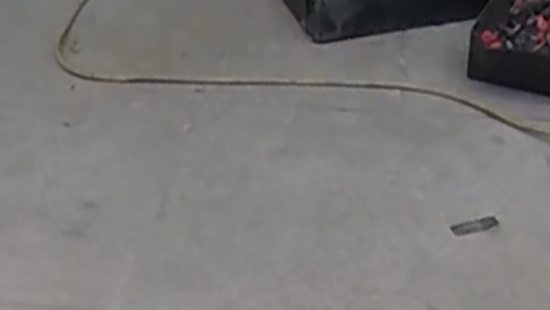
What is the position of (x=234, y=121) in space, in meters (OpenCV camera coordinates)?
(-0.057, -0.047, 1.165)

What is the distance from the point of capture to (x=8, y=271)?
3.049 ft

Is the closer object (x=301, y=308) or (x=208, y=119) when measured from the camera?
(x=301, y=308)

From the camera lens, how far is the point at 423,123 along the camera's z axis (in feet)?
3.813

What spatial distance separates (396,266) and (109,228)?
0.342 metres

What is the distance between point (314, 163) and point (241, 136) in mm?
109

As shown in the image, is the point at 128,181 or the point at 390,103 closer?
the point at 128,181

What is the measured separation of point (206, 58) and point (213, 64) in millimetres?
17

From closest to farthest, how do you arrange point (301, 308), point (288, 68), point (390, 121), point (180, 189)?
point (301, 308)
point (180, 189)
point (390, 121)
point (288, 68)

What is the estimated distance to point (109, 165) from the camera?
3.633 ft

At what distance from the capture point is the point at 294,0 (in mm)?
1499

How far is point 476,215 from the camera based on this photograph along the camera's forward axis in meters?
0.998

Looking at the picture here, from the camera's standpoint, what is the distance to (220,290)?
0.903m

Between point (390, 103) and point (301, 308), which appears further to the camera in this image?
point (390, 103)

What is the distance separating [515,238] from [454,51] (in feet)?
1.396

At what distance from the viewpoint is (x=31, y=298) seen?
0.898 meters

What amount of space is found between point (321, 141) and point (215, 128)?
15.0 cm

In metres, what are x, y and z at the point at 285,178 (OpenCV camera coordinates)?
(0.013, 0.029, 1.058)

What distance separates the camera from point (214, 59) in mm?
1329

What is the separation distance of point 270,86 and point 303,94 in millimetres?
54

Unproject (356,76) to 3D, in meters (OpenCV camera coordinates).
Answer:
(0.126, -0.121, 1.277)

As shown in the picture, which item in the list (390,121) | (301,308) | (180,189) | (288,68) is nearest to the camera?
(301,308)

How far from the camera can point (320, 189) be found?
41.04 inches
